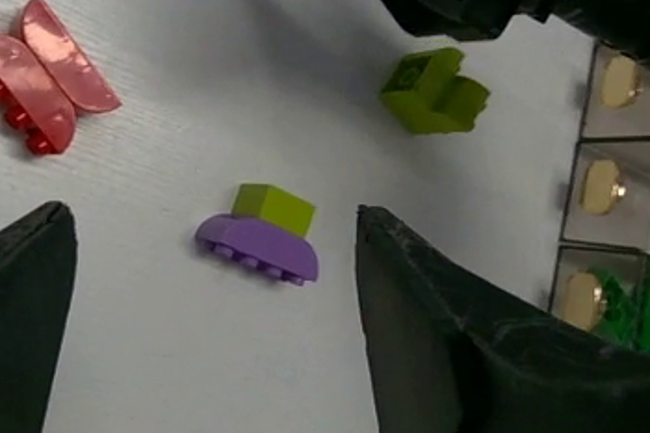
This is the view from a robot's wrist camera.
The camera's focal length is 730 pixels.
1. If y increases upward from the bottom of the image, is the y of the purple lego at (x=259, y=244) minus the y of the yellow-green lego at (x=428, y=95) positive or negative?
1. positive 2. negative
2
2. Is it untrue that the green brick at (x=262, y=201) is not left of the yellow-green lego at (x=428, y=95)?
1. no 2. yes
2
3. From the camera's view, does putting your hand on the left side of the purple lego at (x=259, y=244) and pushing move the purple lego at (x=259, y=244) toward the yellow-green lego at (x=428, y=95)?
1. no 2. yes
2
